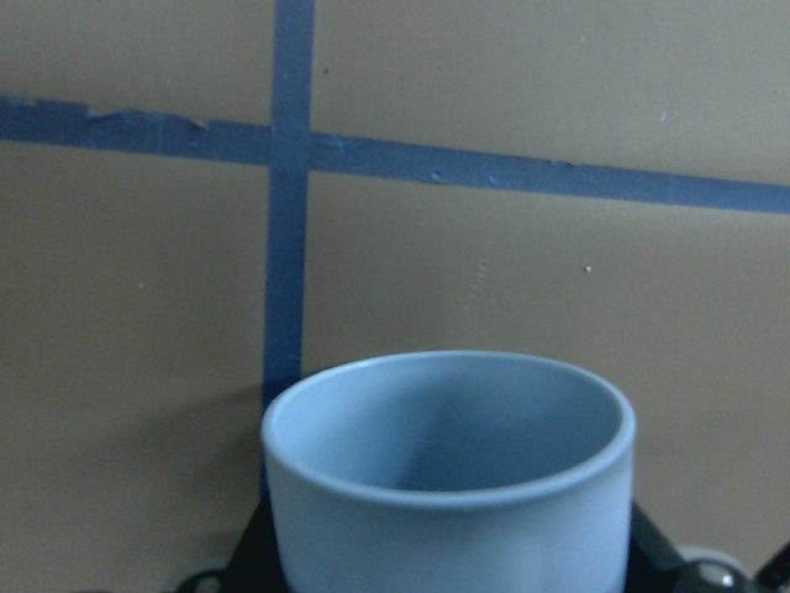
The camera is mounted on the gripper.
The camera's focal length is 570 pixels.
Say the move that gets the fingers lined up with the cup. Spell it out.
right: zero centimetres, then up: one centimetre
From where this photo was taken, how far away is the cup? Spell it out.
sixteen centimetres
